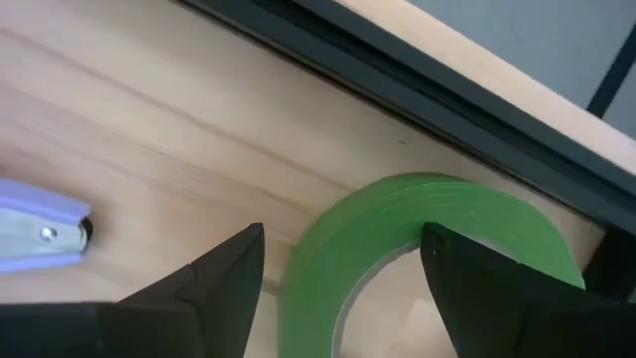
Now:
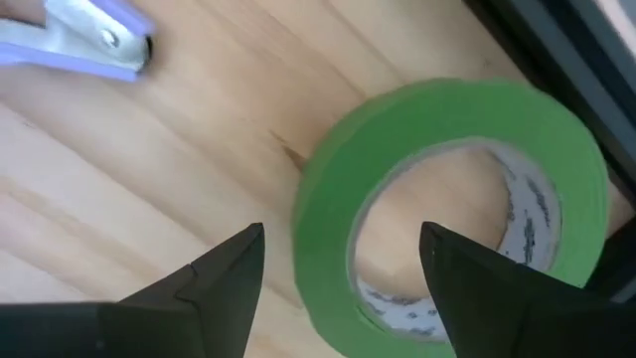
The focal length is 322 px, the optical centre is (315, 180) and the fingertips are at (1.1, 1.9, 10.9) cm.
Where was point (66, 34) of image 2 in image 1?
[6, 242]
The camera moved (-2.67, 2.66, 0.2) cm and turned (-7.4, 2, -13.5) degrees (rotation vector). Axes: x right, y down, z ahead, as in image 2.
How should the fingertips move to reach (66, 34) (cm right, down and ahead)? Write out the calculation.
Same point in image 1: (6, 242)
Lens distortion: small
With the camera's turn undone = (6, 242) rotated by (7.4, -2, 13.5) degrees = (-17, 124)
Disparity in y = 124 - 34 = 90 px
Pixels from centre = 124 - 180 = -56 px
Depth = (focal length · move down - pixels from centre · move ahead) / disparity = (322 · 2.66 - (-56) · 0.2) / 90 = (856.52 - (-11.2)) / 90 = 867.72 / 90 = 9.6 cm
Right of the camera = (x - centre x) · depth / focal length = (66 - 315) · 9.6 / 322 = -7.4 cm
Down from the camera = (y - centre y) · depth / focal length = (34 - 180) · 9.6 / 322 = -4.4 cm
From the fingertips = (right, down, depth) - fingertips = (-7.4, -4.4, 9.6) - (1.1, 1.9, 10.9) = (-8.5, -6.3, -1.3) cm
Between the fingers? no
